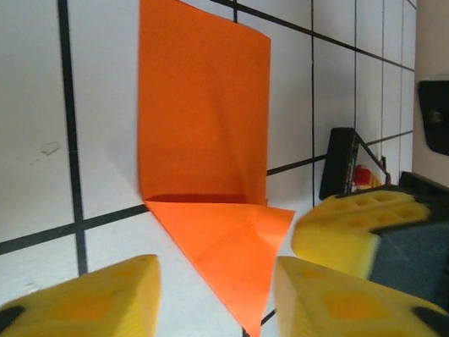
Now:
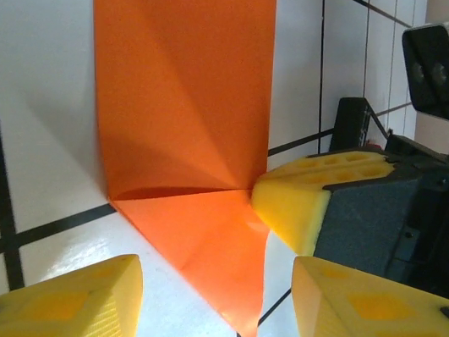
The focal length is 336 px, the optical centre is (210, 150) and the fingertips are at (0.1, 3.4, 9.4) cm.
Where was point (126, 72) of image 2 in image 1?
[159, 109]
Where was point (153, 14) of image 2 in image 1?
[178, 68]
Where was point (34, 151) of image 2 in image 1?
[97, 163]
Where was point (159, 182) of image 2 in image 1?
[180, 191]
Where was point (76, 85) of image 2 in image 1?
[126, 118]
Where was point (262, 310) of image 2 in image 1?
[265, 311]
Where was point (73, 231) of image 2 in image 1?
[119, 222]
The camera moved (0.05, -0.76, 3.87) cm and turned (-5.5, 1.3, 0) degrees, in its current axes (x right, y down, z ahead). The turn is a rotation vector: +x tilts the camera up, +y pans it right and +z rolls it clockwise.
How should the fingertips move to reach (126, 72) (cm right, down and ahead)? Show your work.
Same point in image 1: (159, 109)
Lens distortion: small
Without the rotation = (159, 109) rotated by (5.5, -1.3, 0) degrees = (150, 76)
Disparity in x = 150 - 126 = 24 px
Pixels from centre = 150 - 210 = -60 px
Depth = (focal length * move right - pixels from centre * move ahead) / disparity = (336 * 0.05 - (-60) * 3.87) / 24 = (16.8 - (-232.2)) / 24 = 249 / 24 = 10.4 cm
Right of the camera = (x - centre x) * depth / focal length = (126 - 210) * 10.4 / 336 = -2.6 cm
Down from the camera = (y - centre y) * depth / focal length = (72 - 150) * 10.4 / 336 = -2.4 cm
From the fingertips = (right, down, depth) - fingertips = (-2.6, -2.4, 10.4) - (0.1, 3.4, 9.4) = (-2.7, -5.8, 1.0) cm
Between the fingers? no
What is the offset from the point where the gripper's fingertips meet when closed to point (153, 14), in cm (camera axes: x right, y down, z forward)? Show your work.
Same point in image 1: (178, 68)
Lens distortion: small
Without the rotation = (178, 68) rotated by (5.5, -1.3, 0) degrees = (169, 33)
Disparity in y = 33 - 14 = 19 px
Pixels from centre = 33 - 150 = -117 px
Depth = (focal length * move down - pixels from centre * move ahead) / disparity = (336 * (-0.76) - (-117) * 3.87) / 19 = (-255.36 - (-452.79)) / 19 = 197.43 / 19 = 10.4 cm
Right of the camera = (x - centre x) * depth / focal length = (153 - 210) * 10.4 / 336 = -1.8 cm
Down from the camera = (y - centre y) * depth / focal length = (14 - 150) * 10.4 / 336 = -4.2 cm
From the fingertips = (right, down, depth) - fingertips = (-1.8, -4.2, 10.4) - (0.1, 3.4, 9.4) = (-1.9, -7.6, 1.0) cm
Between the fingers? no
